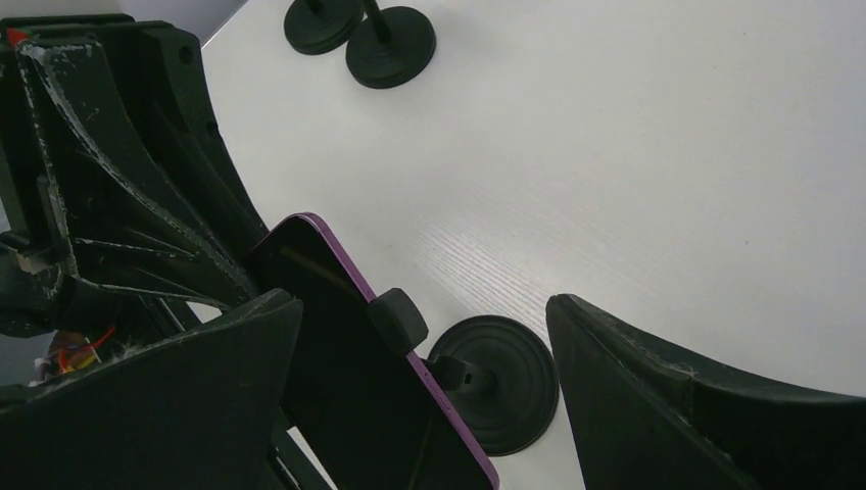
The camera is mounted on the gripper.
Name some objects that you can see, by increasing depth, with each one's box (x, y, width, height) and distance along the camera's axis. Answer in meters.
purple smartphone: [248, 213, 251, 277], 0.185 m
black round base stand: [429, 315, 130, 141], 0.359 m
black round base stand: [346, 0, 90, 89], 0.514 m
black round base stand: [284, 0, 80, 55], 0.566 m

